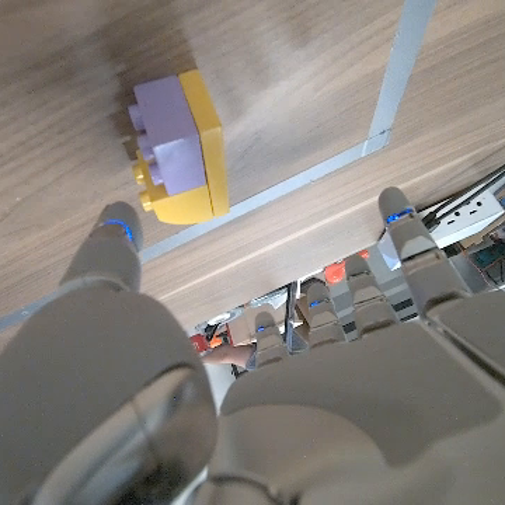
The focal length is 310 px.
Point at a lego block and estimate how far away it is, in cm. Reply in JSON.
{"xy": [162, 117], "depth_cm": 12.4}
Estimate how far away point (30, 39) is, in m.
0.10
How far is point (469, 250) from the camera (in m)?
1.61
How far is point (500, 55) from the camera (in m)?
0.20
